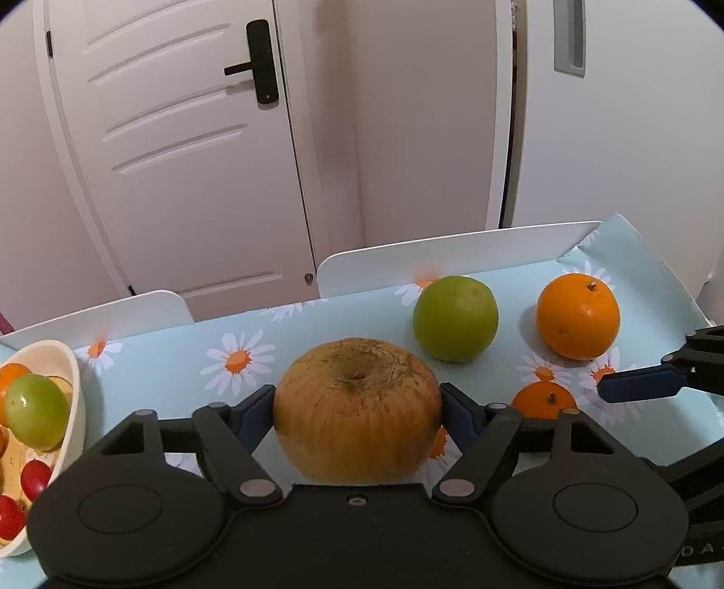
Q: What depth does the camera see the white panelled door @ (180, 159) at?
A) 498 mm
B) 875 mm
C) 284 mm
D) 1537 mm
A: B) 875 mm
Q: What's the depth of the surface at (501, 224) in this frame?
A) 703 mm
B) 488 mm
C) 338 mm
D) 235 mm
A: C) 338 mm
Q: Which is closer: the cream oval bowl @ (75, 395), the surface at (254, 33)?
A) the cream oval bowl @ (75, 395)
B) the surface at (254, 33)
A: A) the cream oval bowl @ (75, 395)
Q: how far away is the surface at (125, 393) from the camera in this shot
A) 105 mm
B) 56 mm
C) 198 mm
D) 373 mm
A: C) 198 mm
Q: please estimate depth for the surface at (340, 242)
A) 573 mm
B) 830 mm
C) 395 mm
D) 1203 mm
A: D) 1203 mm
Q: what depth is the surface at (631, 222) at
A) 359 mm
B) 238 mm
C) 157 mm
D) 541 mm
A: A) 359 mm
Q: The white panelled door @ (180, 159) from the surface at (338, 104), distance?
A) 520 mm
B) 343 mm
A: A) 520 mm
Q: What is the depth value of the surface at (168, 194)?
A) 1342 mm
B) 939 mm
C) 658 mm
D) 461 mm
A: B) 939 mm
